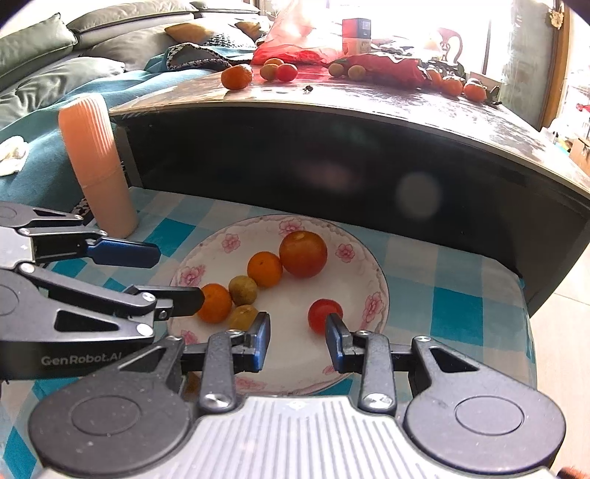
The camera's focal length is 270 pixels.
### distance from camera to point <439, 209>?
around 24.4 cm

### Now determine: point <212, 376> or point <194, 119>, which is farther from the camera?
point <194, 119>

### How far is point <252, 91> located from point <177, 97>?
around 10.4 cm

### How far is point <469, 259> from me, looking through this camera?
around 25.8 cm

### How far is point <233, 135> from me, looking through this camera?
around 26.4 cm

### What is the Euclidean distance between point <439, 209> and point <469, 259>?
around 7.1 cm

